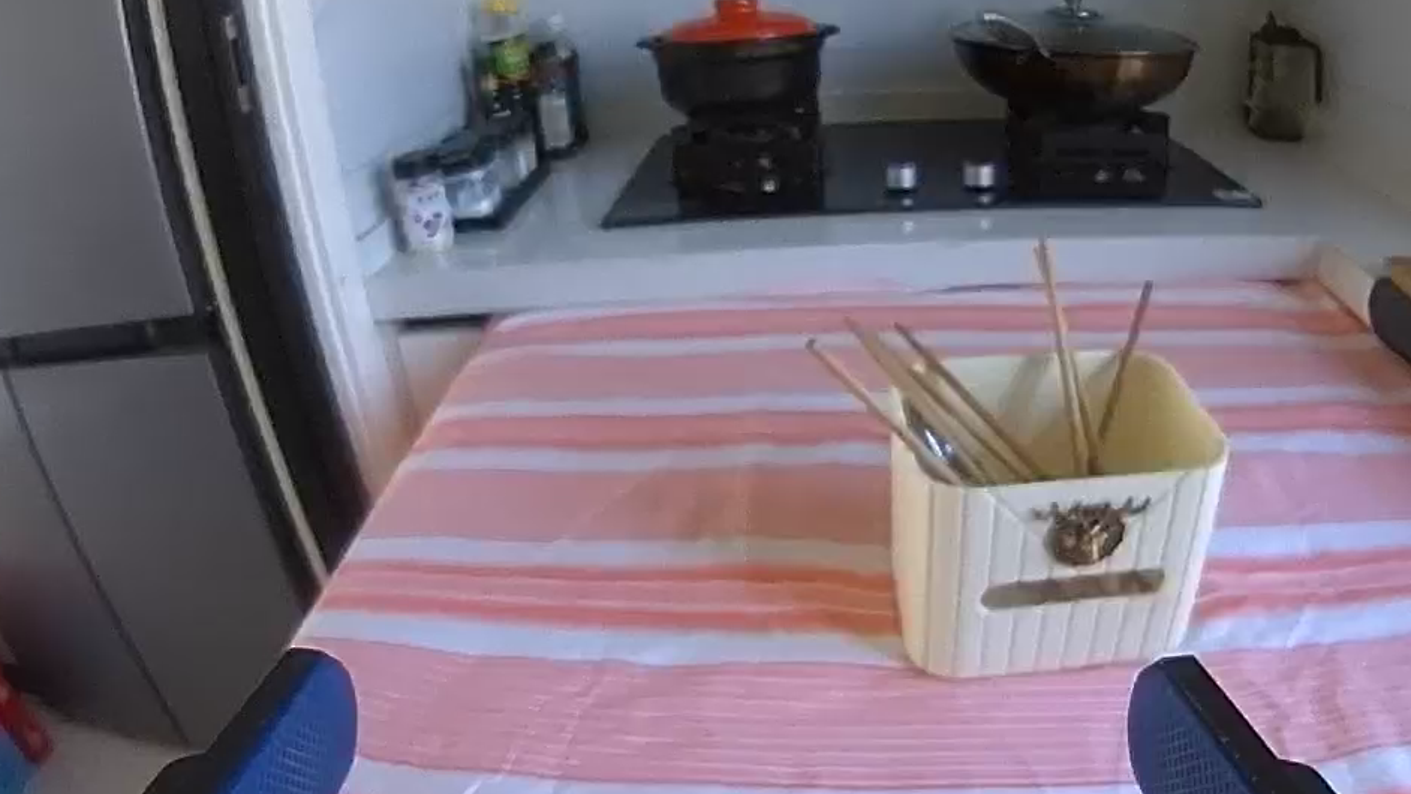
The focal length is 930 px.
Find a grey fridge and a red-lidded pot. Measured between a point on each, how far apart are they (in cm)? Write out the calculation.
Grey fridge: at (33, 146), depth: about 82.1 cm
Red-lidded pot: at (731, 57), depth: about 103.3 cm
Gap across the image: about 82.0 cm
Depth gap = 103.3 - 82.1 = 21.2 cm
Total distance = sqrt(gap across the image^2 + depth gap^2) = sqrt(82.0^2 + 21.2^2) = 84.7 cm
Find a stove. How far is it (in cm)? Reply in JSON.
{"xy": [790, 165], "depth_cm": 110.4}
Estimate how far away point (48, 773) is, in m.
1.26
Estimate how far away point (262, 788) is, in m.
0.08
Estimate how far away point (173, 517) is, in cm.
105.6
